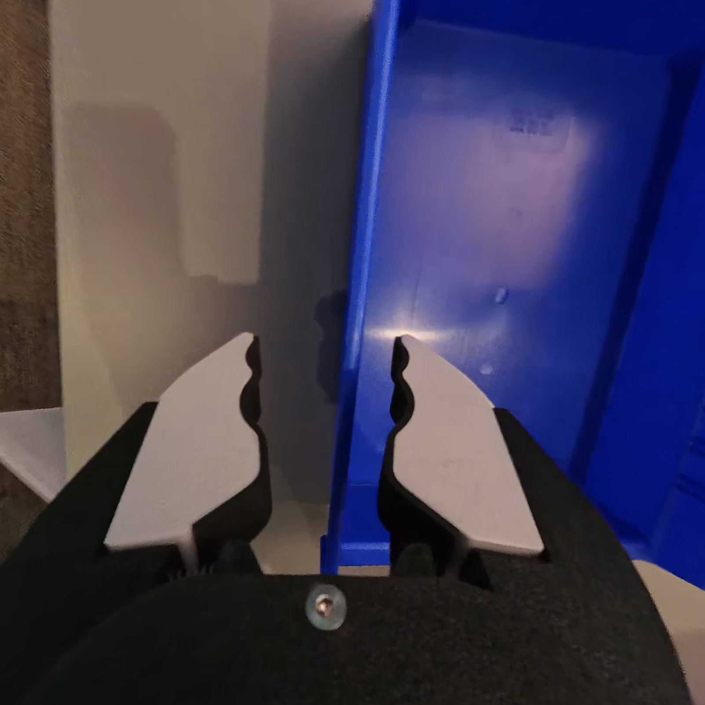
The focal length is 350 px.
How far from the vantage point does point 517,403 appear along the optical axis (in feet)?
0.786

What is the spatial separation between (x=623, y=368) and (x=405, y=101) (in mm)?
211

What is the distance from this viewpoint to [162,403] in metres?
0.087

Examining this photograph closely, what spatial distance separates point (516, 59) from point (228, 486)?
0.243 m

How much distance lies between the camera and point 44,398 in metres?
0.858

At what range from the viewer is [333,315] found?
20.8 centimetres

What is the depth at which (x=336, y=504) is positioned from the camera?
0.133 meters

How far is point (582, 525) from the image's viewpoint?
68 mm

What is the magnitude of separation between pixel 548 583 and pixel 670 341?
0.224m

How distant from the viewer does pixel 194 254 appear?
188 millimetres

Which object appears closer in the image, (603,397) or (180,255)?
(180,255)

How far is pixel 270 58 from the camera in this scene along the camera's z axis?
6.86 inches

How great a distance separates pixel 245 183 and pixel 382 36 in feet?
0.368

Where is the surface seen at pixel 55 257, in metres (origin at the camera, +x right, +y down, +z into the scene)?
(-0.706, -0.223, 0.789)

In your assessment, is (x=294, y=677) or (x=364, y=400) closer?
(x=294, y=677)

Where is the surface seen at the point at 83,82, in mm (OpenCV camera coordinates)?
(-129, -129, 162)

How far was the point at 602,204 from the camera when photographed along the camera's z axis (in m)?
0.218

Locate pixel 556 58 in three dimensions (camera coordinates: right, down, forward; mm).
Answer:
(105, -154, 196)

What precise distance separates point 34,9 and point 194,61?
961 mm

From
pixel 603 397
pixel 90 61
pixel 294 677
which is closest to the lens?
pixel 294 677

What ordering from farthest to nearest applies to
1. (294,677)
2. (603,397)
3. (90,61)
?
(603,397) → (90,61) → (294,677)

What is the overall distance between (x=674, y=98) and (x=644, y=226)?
0.066 m
